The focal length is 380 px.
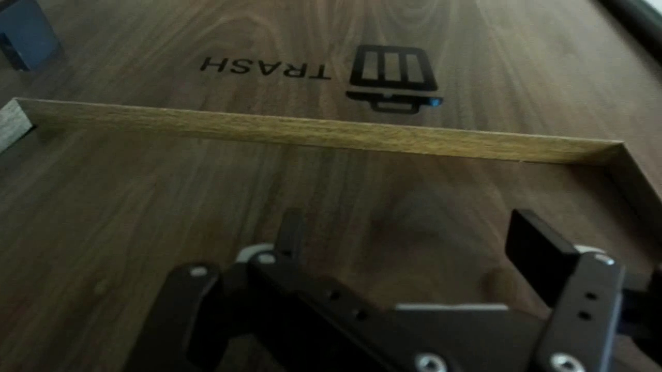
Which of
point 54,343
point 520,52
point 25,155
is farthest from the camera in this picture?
point 520,52

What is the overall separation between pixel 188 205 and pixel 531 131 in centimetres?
18.7

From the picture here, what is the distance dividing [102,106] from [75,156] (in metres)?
0.03

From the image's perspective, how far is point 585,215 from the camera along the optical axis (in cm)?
19.1

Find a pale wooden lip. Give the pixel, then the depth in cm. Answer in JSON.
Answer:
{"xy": [320, 133], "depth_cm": 21.6}

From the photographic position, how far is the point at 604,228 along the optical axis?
18.6cm

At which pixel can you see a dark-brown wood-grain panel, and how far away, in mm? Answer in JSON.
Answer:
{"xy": [130, 51], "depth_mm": 253}

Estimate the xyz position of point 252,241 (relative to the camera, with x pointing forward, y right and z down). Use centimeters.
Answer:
(17.2, -3.7, 2.5)

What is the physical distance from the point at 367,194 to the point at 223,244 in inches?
2.95

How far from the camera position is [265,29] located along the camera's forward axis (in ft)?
0.92

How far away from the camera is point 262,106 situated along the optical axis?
217 millimetres

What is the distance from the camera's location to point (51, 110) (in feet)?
0.72

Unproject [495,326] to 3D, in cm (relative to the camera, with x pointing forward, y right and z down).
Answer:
(9.0, 3.8, 3.3)

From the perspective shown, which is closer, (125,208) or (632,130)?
(125,208)

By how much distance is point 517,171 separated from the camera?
21.2cm

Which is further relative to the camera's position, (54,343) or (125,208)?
(125,208)

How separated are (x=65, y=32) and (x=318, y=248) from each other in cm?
24.8

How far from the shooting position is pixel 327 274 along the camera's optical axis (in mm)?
161

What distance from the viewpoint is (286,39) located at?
0.27 m
